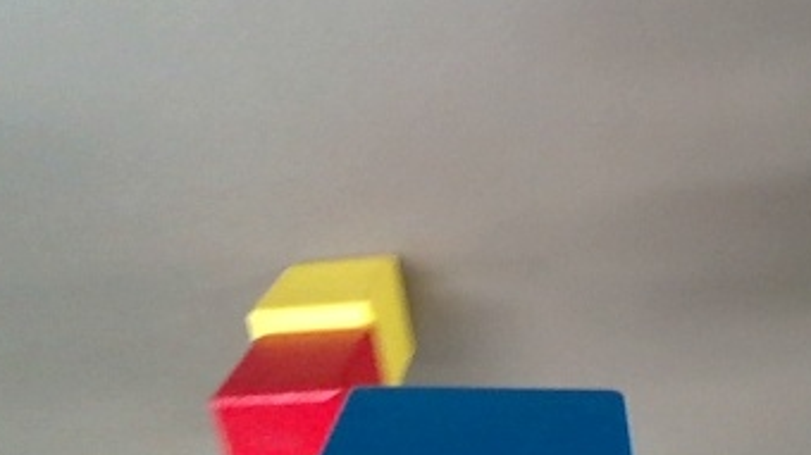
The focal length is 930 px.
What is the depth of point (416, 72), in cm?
38.0
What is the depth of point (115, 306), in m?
0.429
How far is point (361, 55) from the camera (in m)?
0.380
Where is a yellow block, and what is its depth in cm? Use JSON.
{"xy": [330, 294], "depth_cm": 37.3}
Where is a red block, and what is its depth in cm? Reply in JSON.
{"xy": [277, 403], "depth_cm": 31.9}
